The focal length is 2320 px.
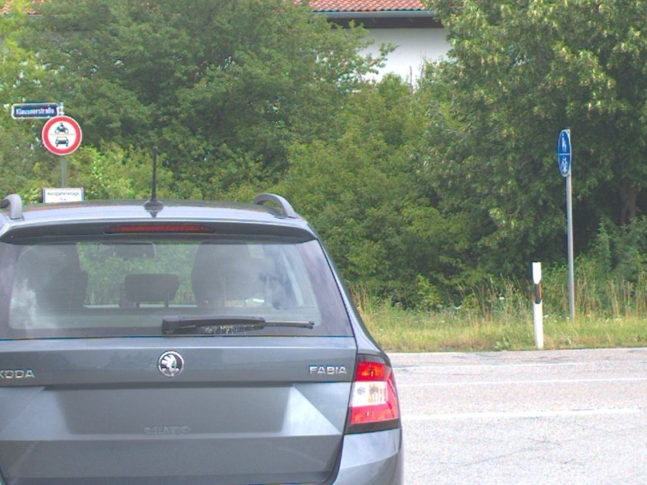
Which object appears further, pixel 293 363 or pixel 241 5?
pixel 241 5

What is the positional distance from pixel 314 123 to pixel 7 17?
25.4 feet

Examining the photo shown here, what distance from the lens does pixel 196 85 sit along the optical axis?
42451 mm

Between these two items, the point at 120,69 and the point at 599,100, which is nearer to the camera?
the point at 599,100

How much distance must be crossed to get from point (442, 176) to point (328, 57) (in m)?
4.11

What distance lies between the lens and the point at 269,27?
4167 cm

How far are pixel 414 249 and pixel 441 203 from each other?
39.8 inches

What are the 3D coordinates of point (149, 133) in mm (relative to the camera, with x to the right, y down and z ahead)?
(-3149, -1966, 41982)

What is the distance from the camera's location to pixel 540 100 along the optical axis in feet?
115

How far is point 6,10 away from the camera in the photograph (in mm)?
46127

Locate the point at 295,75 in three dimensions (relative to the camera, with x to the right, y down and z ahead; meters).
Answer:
(-0.49, -2.95, 41.00)

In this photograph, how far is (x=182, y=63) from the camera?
4182 cm

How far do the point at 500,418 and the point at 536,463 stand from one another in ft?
8.50

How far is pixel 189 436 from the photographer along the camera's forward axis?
7089 mm

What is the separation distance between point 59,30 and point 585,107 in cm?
1196

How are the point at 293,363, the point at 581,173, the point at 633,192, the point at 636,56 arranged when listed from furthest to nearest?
1. the point at 633,192
2. the point at 636,56
3. the point at 581,173
4. the point at 293,363

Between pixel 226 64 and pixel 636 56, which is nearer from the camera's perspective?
pixel 636 56

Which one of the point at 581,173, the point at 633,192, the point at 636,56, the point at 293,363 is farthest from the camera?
the point at 633,192

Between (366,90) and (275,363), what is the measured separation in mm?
37534

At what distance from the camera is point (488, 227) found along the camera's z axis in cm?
3737

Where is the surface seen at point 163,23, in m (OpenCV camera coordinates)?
(-2.81, -3.84, 40.80)

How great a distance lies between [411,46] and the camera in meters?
44.8

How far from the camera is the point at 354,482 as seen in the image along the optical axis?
7.15 meters
